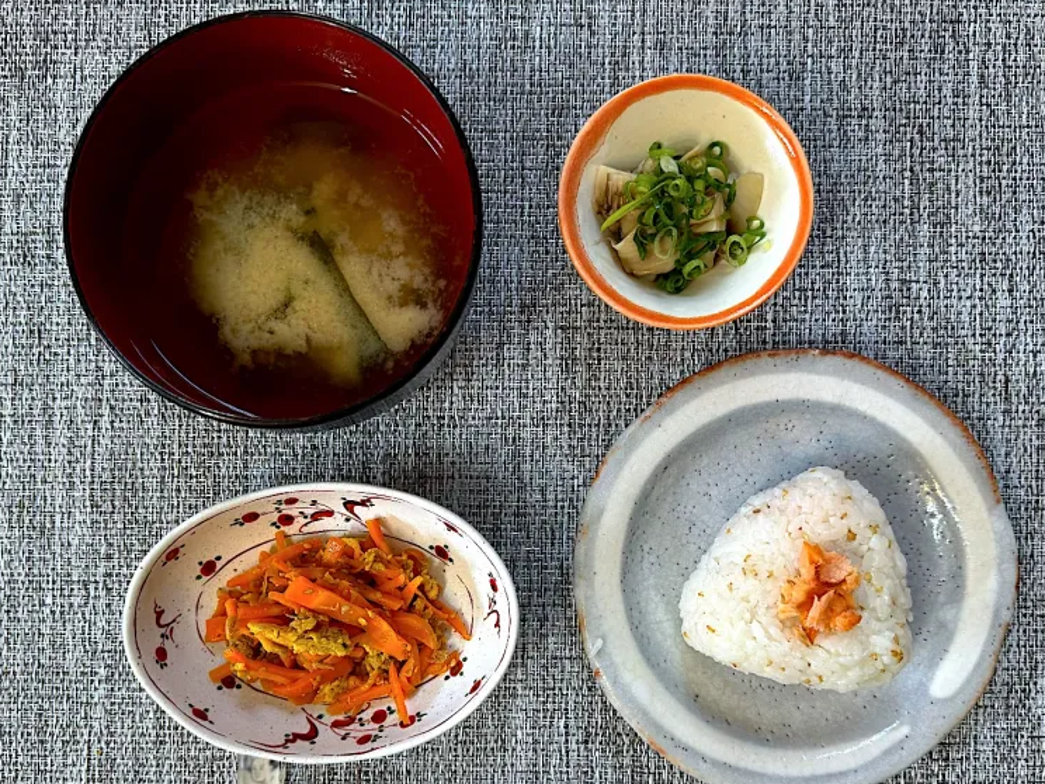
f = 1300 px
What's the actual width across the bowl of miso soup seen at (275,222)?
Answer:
~13.6 cm
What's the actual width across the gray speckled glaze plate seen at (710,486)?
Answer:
~15.7 cm
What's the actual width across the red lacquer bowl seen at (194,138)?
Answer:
~13.2 cm
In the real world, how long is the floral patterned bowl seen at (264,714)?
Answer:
~13.5 cm
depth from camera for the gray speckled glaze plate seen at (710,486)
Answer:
~46.2 cm
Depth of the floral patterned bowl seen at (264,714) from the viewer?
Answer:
~44.9 cm
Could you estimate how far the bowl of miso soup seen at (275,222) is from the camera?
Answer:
~42.6 cm
